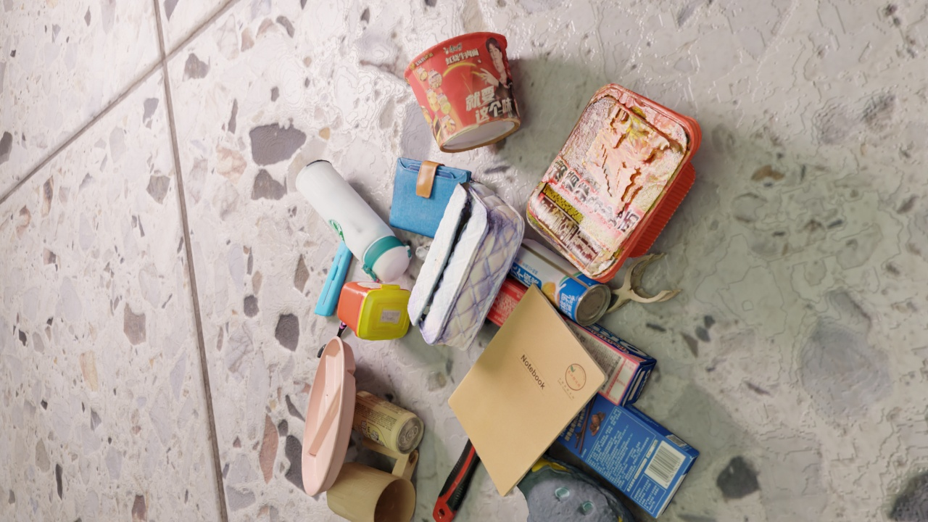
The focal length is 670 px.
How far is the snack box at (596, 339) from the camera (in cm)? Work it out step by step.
Edge pixels: (496, 297), (644, 386)
Physical span parallel to the image plane ~ 20.3 cm
Span in the image = sqrt((644 - 496)**2 + (386 - 297)**2) = 173 px
Depth = focal length * physical span / span in the image = 670 * 20.3 / 173 = 78.6 cm
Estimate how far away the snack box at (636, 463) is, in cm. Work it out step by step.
Edge pixels: (582, 410), (679, 486)
Physical span parallel to the image plane ~ 14.1 cm
Span in the image = sqrt((679 - 582)**2 + (486 - 410)**2) = 123 px
Depth = focal length * physical span / span in the image = 670 * 14.1 / 123 = 76.8 cm
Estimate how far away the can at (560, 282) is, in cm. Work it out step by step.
Edge pixels: (515, 256), (605, 312)
Physical span parallel to the image plane ~ 12.4 cm
Span in the image = sqrt((605 - 515)**2 + (312 - 256)**2) = 106 px
Depth = focal length * physical span / span in the image = 670 * 12.4 / 106 = 78.4 cm
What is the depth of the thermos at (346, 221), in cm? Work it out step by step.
Edge pixels: (302, 167), (401, 276)
Physical span parallel to the image plane ~ 21.8 cm
Span in the image = sqrt((401 - 302)**2 + (276 - 167)**2) = 147 px
Depth = focal length * physical span / span in the image = 670 * 21.8 / 147 = 99.4 cm
